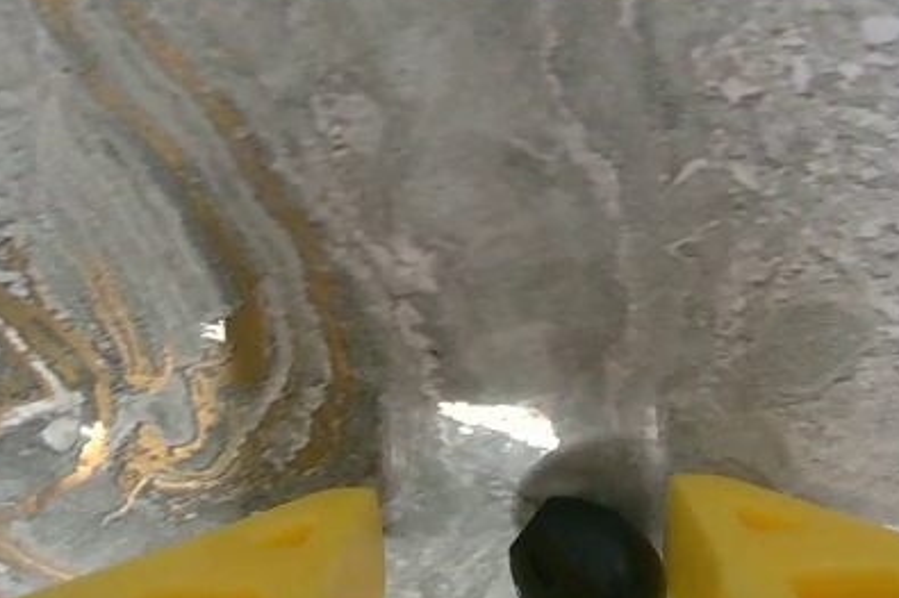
What depth does the camera see the black earbud at?
[A] 4.2 cm
[B] 19.8 cm
[C] 43.1 cm
[D] 9.1 cm
[D]
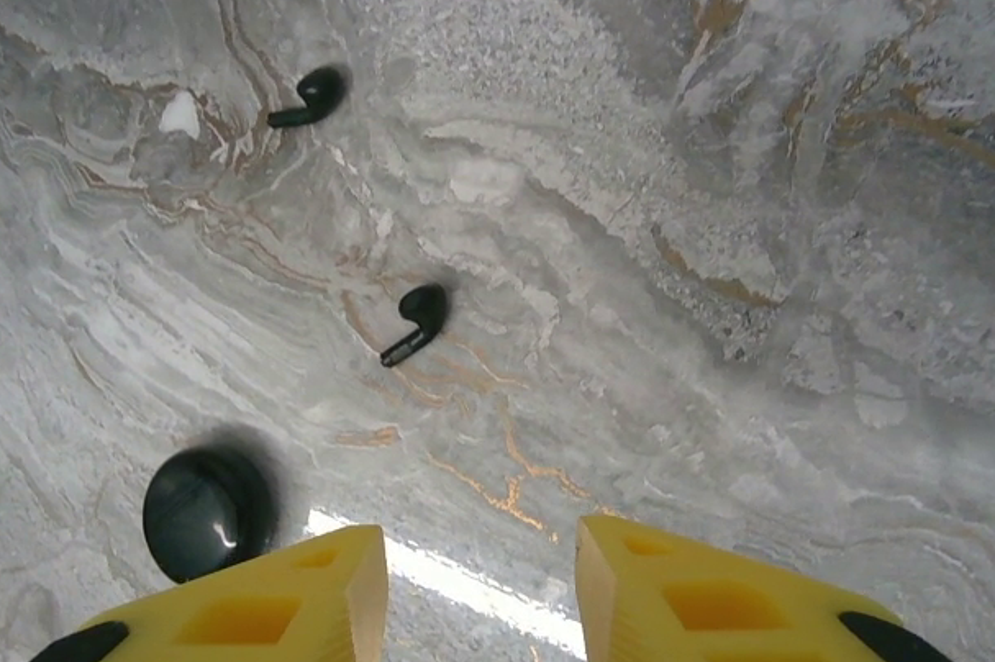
What depth does the camera see the black disc seen at (207,512) at?
[A] 10.9 cm
[B] 21.4 cm
[B]
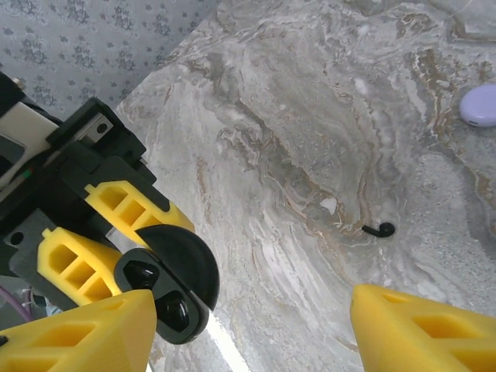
What depth does the camera see the black earbud at?
[A] 62.9 cm
[B] 31.8 cm
[C] 245.2 cm
[D] 124.1 cm
[B]
